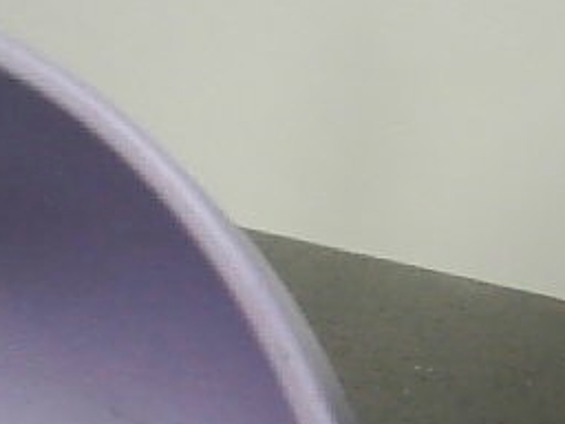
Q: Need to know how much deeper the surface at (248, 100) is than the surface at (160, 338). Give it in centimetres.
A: 65.7 cm
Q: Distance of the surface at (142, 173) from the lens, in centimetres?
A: 10.2 cm
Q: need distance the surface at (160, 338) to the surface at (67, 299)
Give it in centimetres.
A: 1.5 cm
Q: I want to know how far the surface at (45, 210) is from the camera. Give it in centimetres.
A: 13.7 cm
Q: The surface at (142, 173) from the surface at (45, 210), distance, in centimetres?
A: 3.9 cm
